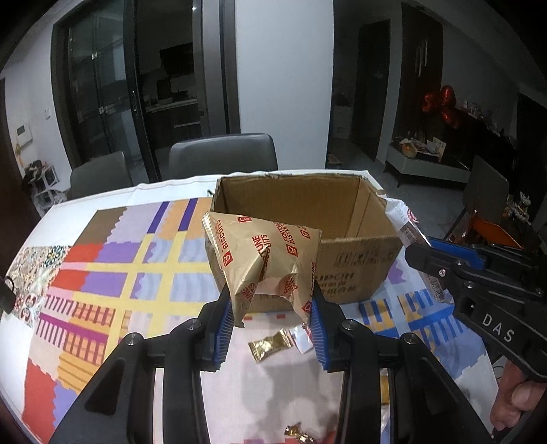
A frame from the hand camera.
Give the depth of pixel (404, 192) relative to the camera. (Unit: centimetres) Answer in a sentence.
From the lens, pixel (404, 192) is about 195.2 cm away.
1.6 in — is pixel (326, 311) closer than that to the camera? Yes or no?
No
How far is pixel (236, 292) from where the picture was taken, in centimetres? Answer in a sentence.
Pixel (236, 292) has a depth from the camera of 8.7 cm.
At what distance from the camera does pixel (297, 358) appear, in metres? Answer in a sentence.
Measured from the camera, pixel (297, 358) is 0.247 m away.
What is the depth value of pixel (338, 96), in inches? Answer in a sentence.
The distance between the lens and pixel (338, 96) is 112.8 in.
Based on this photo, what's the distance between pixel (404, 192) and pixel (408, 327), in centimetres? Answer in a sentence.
Measured in 3D, the distance from pixel (404, 192) to pixel (408, 327) is 217.9 cm.
